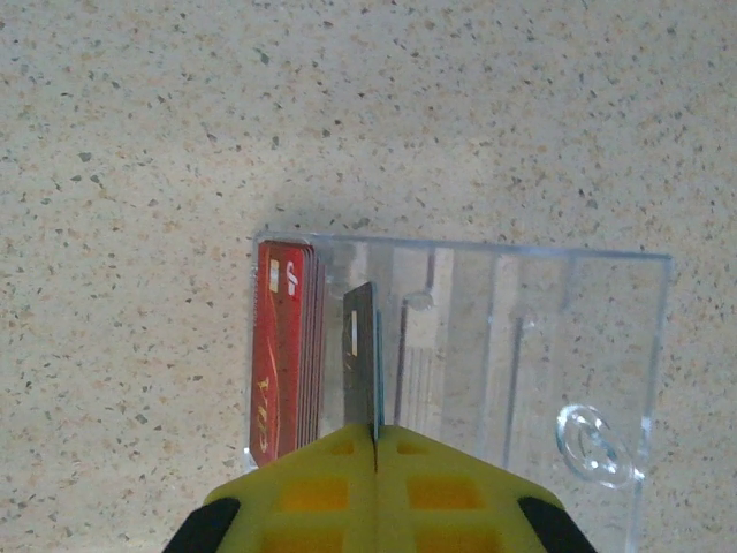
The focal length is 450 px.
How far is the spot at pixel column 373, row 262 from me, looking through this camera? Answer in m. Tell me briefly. Maybe 0.188 m.
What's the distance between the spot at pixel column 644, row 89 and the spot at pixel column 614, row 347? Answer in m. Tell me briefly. It comes to 0.115 m.
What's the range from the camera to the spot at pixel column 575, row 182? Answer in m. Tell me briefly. I'd say 0.195 m.
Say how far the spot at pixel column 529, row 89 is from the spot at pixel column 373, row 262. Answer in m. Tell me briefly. Close to 0.098 m.
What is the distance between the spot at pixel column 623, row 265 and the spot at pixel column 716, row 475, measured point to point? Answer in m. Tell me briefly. Roughly 0.118 m in a straight line.
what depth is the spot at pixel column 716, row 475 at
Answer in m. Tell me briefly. It's roughly 0.219 m from the lens.
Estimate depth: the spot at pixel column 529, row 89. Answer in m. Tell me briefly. Depth: 0.188 m.
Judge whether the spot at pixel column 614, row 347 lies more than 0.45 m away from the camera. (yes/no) No.
